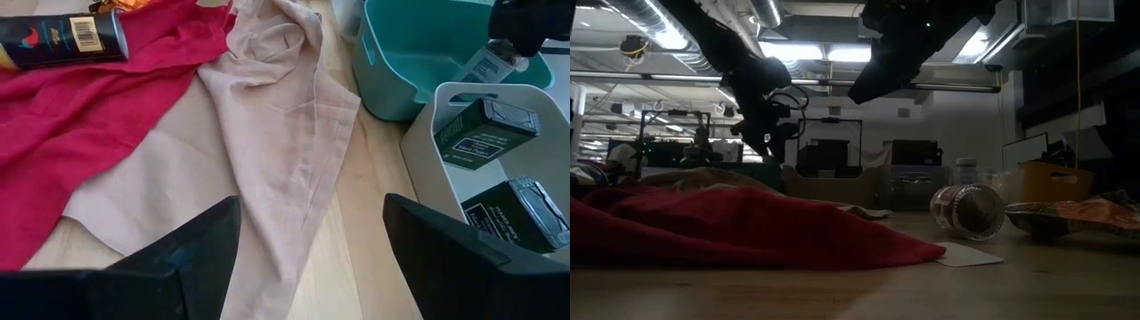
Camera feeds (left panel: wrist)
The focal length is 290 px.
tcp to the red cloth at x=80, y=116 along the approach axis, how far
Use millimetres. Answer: 176 millimetres ahead.
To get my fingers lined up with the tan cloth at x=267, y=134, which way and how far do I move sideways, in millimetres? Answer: 31 millimetres to the left.
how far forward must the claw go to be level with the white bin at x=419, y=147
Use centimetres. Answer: Estimated 18.6 centimetres.
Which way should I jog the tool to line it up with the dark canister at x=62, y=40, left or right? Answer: The answer is left.
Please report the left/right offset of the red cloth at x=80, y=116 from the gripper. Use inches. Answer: Just about 8.2 inches to the left.
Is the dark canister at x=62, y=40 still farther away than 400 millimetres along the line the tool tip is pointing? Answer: no
